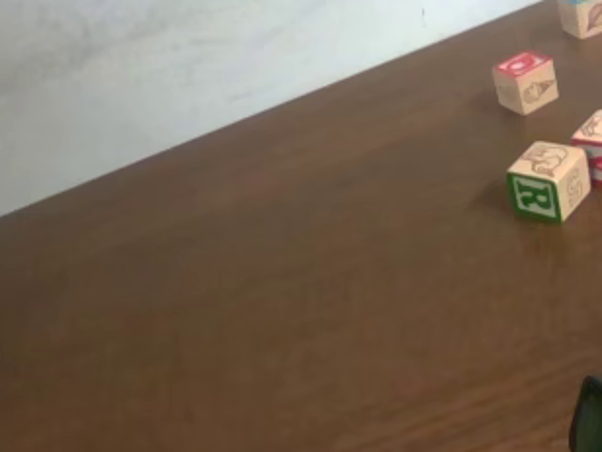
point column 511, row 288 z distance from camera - 13.1 inches.
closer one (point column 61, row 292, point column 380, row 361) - Point column 380, row 361.
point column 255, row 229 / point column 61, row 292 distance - 6.4 inches.
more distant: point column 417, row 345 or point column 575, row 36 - Point column 575, row 36.
